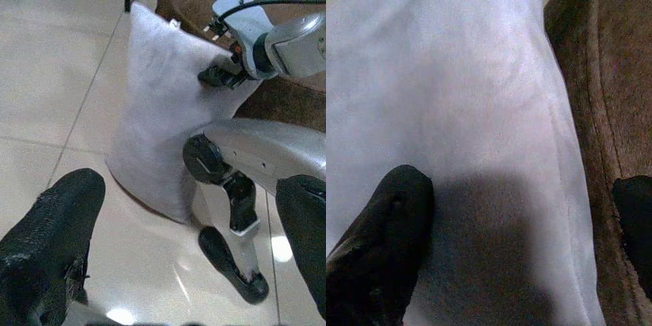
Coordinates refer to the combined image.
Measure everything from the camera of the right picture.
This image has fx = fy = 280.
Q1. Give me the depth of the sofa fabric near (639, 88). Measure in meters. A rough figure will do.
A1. approx. 0.13 meters

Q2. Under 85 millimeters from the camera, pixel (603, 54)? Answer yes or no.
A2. no

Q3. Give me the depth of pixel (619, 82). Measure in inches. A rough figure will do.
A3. approx. 5 inches

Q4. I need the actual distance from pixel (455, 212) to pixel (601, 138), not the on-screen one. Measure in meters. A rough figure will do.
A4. approx. 0.07 meters

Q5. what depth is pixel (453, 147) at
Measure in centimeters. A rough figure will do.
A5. approx. 10 centimeters

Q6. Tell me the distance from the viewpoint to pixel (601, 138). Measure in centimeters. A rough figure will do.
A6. approx. 12 centimeters

